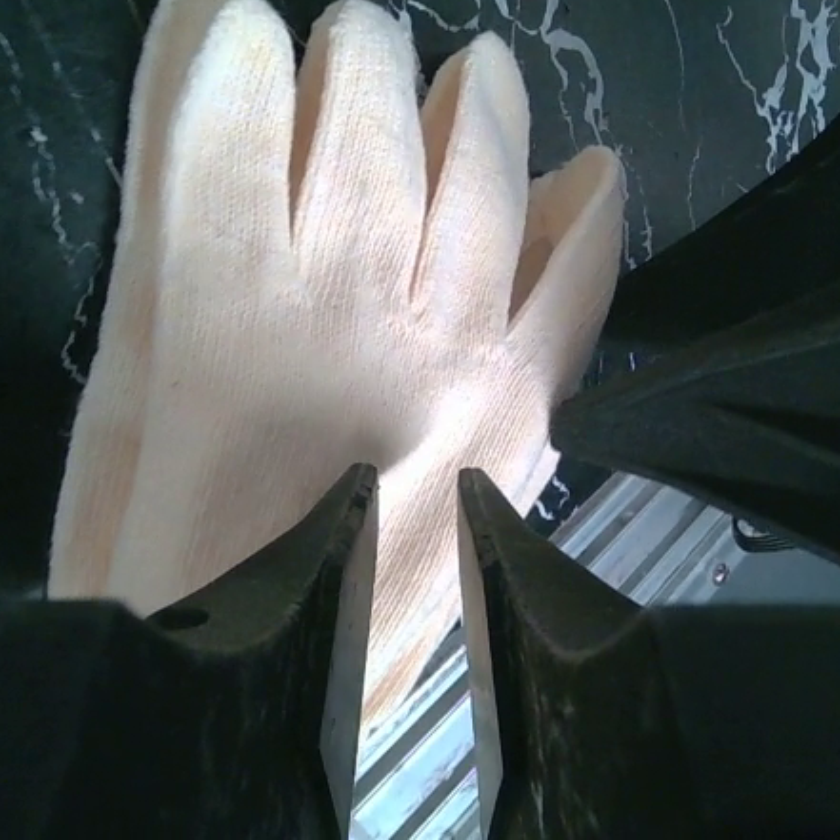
Operator: Tell me the sideways offset of the cream glove at (368,298) relative to the end effector. [centimeters]
Robot: 1.0 cm left.
Operator: find the forward offset of the cream glove at (368,298) from the fingertips along the tool axis
[centimeters]
Robot: 3.5 cm.
